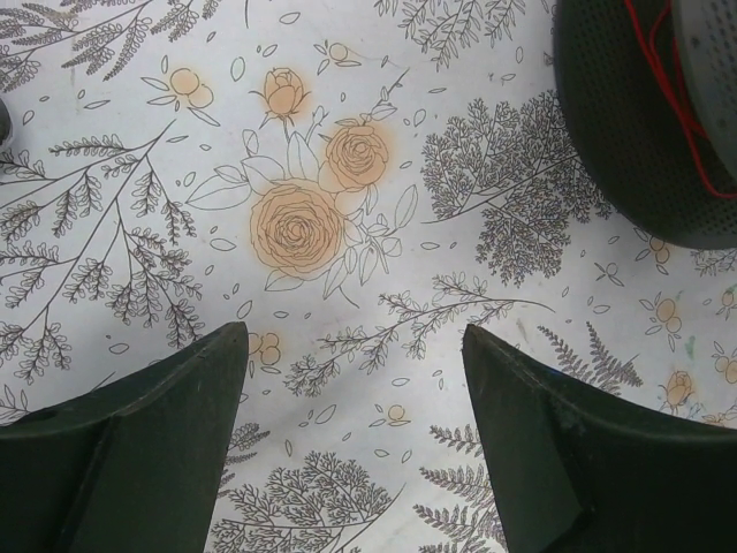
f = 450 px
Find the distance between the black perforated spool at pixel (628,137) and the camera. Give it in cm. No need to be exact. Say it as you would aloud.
Twenty-two centimetres

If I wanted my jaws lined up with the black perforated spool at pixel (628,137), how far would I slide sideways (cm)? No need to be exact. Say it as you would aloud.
Right by thirteen centimetres

